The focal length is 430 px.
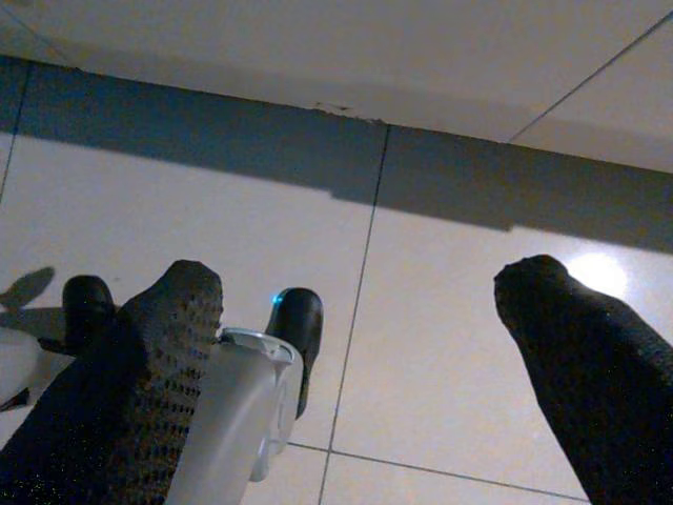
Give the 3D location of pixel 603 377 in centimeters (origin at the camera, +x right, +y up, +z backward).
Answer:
(4.2, -2.1, -6.5)

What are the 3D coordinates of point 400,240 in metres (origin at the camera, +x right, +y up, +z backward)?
(0.093, 0.006, -0.625)

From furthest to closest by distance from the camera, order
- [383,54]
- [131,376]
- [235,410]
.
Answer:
[383,54] → [235,410] → [131,376]

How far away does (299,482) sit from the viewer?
606mm

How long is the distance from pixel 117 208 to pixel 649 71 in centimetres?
67.7

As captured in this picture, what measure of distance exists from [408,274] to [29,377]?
47.5 cm

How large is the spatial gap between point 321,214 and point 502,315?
54.1 cm

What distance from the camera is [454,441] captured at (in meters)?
0.60

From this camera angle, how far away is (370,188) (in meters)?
0.63

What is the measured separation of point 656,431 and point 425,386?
58.3 cm

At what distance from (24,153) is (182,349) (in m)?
0.76

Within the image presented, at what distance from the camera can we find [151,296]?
7.8 centimetres

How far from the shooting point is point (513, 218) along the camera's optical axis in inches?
24.14

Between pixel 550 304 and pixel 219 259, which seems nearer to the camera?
pixel 550 304

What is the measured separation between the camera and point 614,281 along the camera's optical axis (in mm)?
608

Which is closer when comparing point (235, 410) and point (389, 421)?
point (235, 410)

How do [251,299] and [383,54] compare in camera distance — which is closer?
[383,54]

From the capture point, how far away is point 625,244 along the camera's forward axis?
1.991 ft

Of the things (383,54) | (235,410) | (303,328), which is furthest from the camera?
(303,328)

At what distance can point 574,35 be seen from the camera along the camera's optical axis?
1.071 ft

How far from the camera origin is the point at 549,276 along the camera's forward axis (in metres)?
0.09

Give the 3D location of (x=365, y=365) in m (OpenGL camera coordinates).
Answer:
(0.041, -0.176, -0.613)

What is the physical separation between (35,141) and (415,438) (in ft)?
2.41
